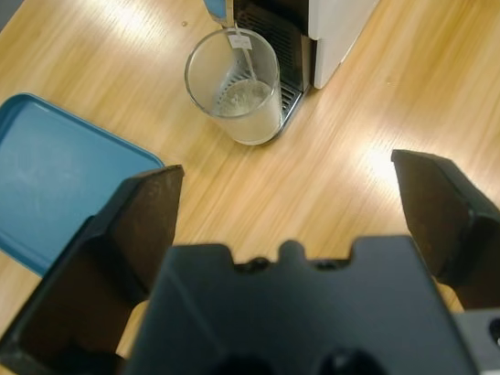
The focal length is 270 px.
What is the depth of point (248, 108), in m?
0.28
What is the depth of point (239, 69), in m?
0.25
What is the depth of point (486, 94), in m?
0.30
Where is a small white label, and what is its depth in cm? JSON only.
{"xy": [238, 40], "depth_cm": 21.1}
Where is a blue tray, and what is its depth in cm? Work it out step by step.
Location: (55, 167)
Edges: (4, 252), (90, 124)
Size in the image = sqrt((90 - 4)^2 + (252 - 124)^2) = 154 px
Physical size: about 17.7 cm
Distance = focal length * physical size / size in the image = 270 * 17.7 / 154 = 31.0 cm
